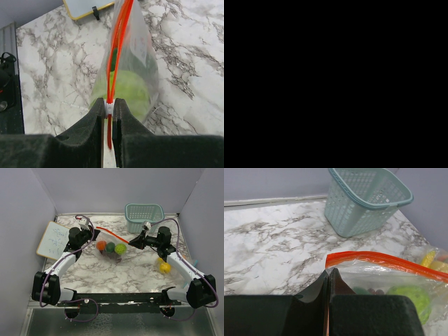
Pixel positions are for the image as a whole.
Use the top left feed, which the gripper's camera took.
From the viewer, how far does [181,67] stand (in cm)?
40.8

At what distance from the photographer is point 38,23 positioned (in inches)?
26.26

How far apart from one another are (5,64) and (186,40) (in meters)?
0.545

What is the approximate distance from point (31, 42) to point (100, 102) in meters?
0.577

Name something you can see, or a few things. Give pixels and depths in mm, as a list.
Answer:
- white zip slider (109, 105): 135 mm

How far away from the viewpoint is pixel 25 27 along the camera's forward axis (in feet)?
2.231

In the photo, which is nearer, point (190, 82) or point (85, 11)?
point (190, 82)

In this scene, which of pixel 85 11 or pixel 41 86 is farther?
pixel 85 11

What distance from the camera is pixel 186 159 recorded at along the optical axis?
31 mm

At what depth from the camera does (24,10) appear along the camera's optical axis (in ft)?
2.276

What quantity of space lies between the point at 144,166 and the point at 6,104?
55.5 cm

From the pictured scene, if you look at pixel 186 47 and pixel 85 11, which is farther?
pixel 85 11

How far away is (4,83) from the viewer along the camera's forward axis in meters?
0.531

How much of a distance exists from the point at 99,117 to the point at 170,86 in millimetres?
322

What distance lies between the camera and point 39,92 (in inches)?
19.70

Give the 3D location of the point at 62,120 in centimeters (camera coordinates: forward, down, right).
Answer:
(43.4, 8.5, -11.6)

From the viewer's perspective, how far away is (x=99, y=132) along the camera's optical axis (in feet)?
0.264

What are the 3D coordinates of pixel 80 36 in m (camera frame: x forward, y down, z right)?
(0.563, -0.147, -0.095)
